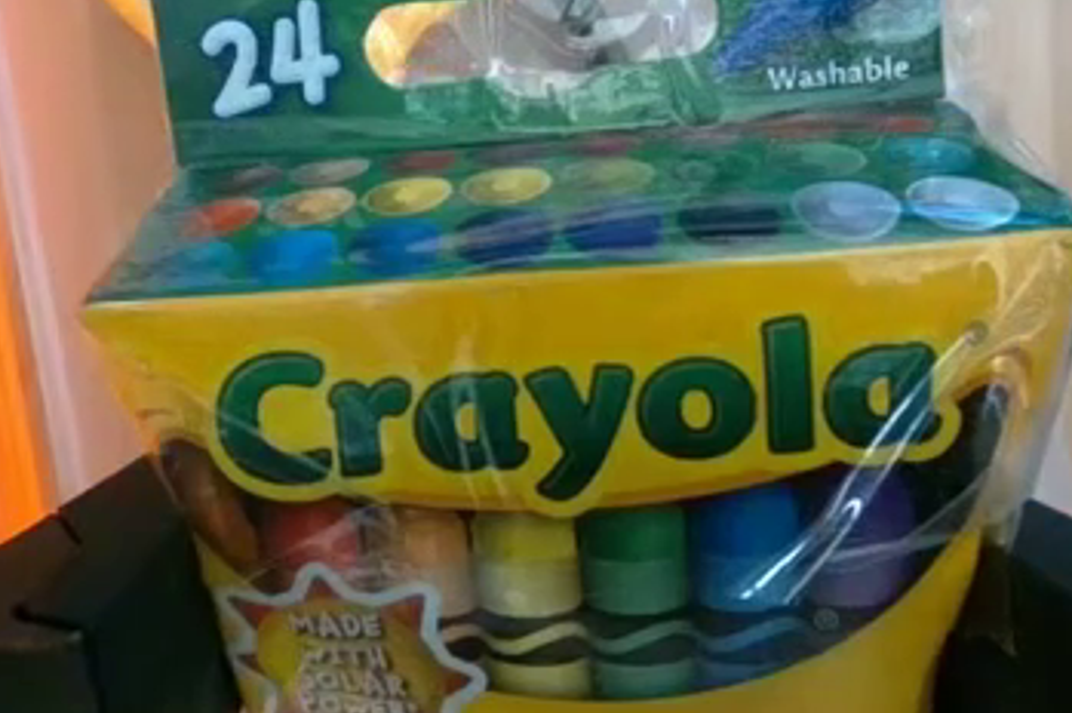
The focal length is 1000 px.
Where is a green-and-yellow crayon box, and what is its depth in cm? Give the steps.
Position in the image: (588, 345)
Endpoints: (145, 421), (1069, 337)
Size in the image = sqrt((1069 - 145)^2 + (421 - 337)^2) = 928 px
Physical size: about 6.5 cm
Distance from the camera = focal length * physical size / size in the image = 1000 * 6.5 / 928 = 7.0 cm
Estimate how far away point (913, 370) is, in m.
0.066
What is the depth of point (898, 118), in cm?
8.3
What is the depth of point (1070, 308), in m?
0.066
